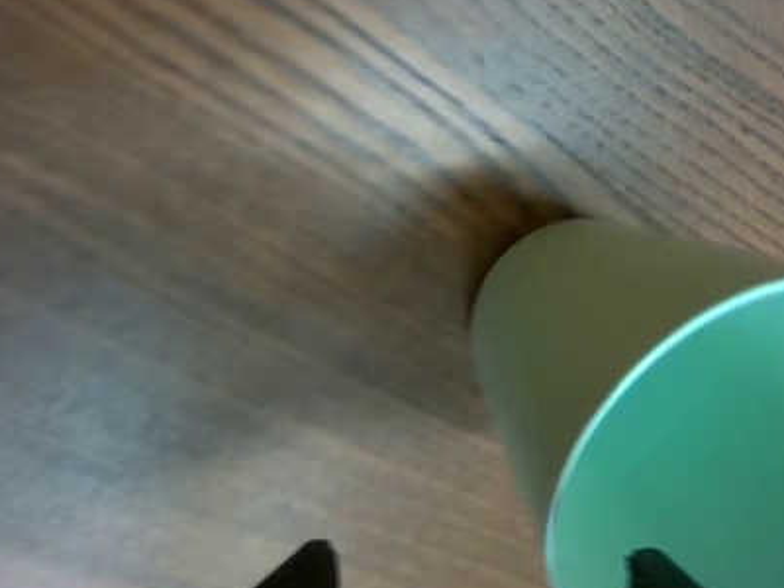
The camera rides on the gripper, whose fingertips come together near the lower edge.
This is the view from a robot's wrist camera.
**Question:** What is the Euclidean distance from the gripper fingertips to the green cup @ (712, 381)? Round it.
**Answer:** 9 centimetres.

